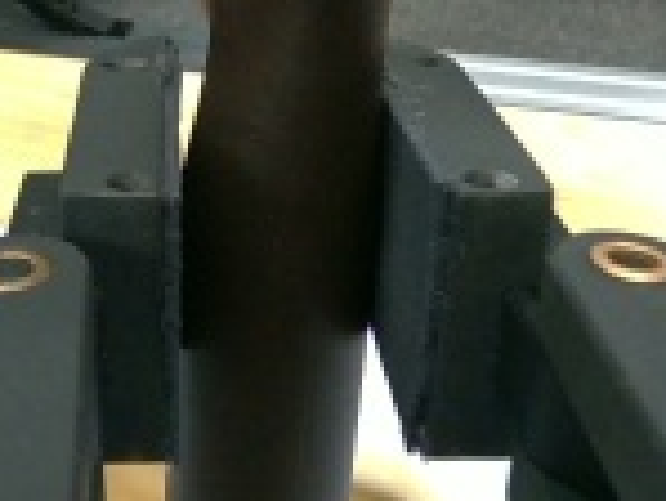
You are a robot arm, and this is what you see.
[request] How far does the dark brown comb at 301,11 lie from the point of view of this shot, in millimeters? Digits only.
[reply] 88
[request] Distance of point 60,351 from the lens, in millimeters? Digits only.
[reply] 65
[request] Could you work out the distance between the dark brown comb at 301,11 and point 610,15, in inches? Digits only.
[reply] 53.8
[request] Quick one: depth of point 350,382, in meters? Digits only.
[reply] 0.103
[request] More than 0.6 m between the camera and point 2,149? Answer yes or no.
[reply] No
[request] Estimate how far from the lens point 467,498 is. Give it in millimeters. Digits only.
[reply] 261
